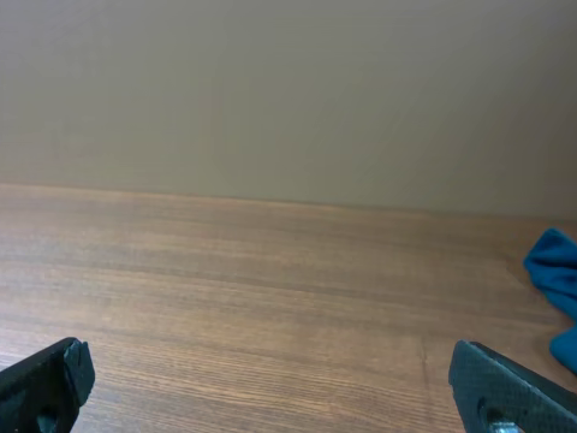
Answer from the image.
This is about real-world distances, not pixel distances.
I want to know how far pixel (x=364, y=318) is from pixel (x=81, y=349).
around 33.3 centimeters
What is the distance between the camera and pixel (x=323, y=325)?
around 38.0 centimeters
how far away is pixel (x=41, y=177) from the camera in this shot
around 67.4 centimeters
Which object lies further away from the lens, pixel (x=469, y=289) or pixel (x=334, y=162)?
pixel (x=334, y=162)
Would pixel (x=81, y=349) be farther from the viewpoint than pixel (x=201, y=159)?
no
